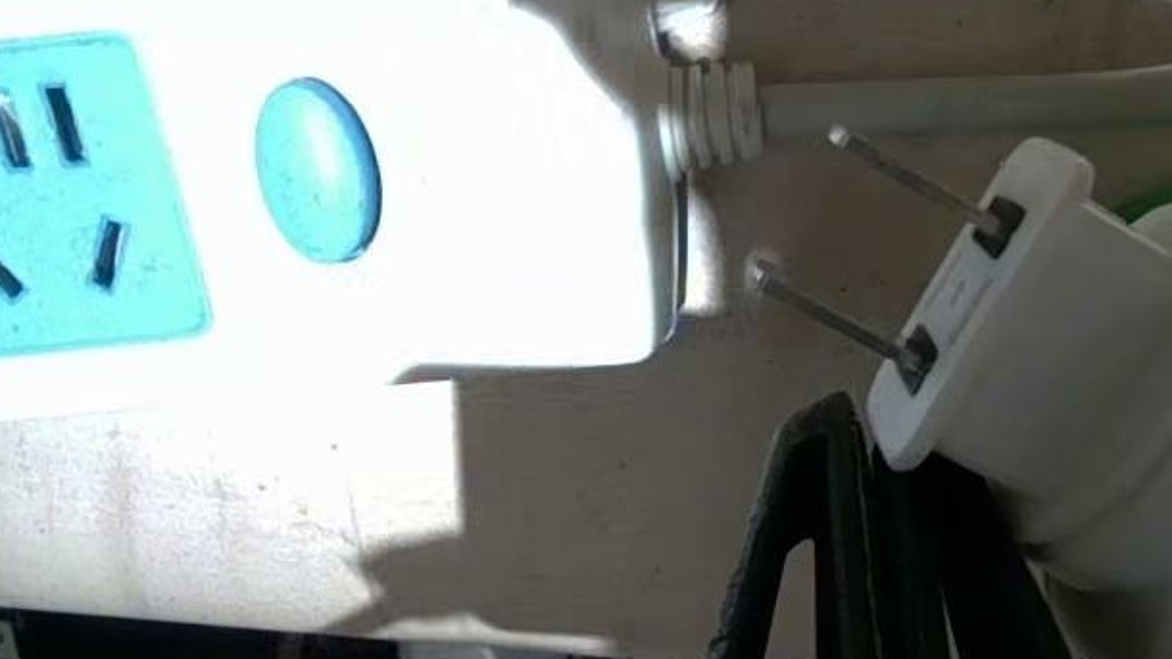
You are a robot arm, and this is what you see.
Q1. What's the span of the round blue button along its longest direction? No need to be exact. Reply in plain English.
A1. A ruler laid along the round blue button would read about 2 cm.

Q2. Would the round blue button make it through a 3 cm-wide passage? (yes/no)
A2. yes

